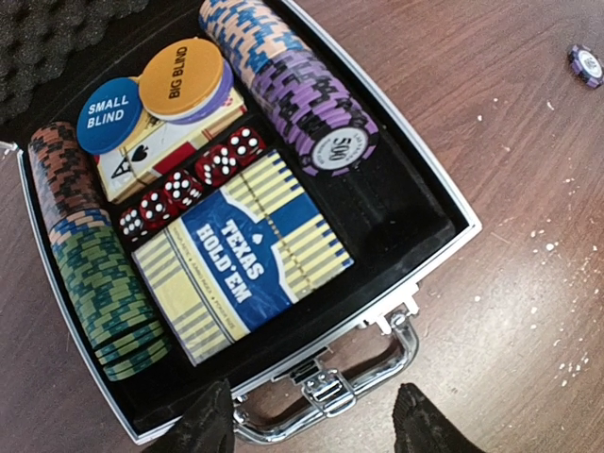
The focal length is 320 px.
The forward offset of the red dice at (183, 189) from the gripper's fingertips along the tool axis is 0.084 m.
The forward offset of the blue disc from the gripper's fingertips along the tool axis is 0.097 m.
The forward offset of the case handle from the gripper's fingertips along the tool axis is 0.032 m.
Measured against the claw, the blue disc lies left.
Relative to my fingers, the red dice at (183, 189) is on my left.
The end-effector-frame vertical offset from the gripper line to the blue disc comes out to 0.088 m up.
The left/right displacement of the case handle relative to the tool tip is 0.009 m to the right.
